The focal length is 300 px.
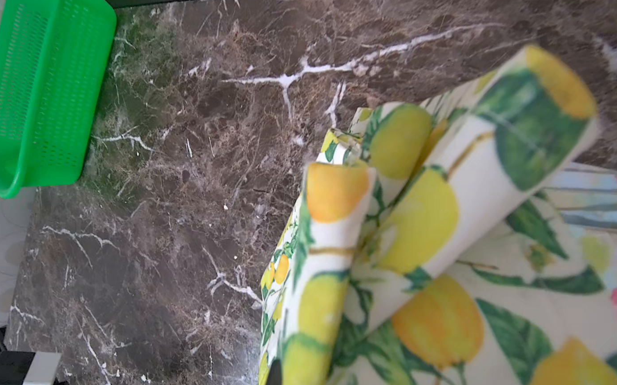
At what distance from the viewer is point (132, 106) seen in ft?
1.55

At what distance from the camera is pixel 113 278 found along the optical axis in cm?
44.7

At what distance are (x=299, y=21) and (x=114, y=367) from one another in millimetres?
506

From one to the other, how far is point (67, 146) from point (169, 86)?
0.23 m

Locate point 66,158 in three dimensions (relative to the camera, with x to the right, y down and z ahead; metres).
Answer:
(-0.415, -0.054, 0.497)

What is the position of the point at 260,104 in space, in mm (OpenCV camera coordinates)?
(-55, -93, 340)

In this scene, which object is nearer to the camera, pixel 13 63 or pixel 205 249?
pixel 205 249

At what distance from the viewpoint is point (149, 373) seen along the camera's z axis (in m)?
0.38

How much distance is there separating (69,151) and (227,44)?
13.65 inches

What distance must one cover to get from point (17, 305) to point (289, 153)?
0.74 m

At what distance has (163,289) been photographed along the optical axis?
15.23 inches

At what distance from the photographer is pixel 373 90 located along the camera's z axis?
0.906ft

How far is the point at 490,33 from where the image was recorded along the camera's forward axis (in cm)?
23.5

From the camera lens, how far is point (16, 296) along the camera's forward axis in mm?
628

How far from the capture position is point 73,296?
503mm

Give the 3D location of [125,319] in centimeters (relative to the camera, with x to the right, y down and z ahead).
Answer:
(-26.7, 17.4, 41.9)

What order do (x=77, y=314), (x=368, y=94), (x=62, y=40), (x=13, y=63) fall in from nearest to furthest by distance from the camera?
(x=368, y=94) < (x=62, y=40) < (x=77, y=314) < (x=13, y=63)

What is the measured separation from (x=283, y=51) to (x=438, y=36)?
0.16 meters

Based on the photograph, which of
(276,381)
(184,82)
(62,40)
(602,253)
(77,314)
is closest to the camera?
(276,381)

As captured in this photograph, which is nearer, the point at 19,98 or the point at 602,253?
the point at 602,253

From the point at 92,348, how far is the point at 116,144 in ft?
1.02

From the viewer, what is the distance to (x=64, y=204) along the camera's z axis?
55.8 cm

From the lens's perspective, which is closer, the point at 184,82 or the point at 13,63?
the point at 184,82
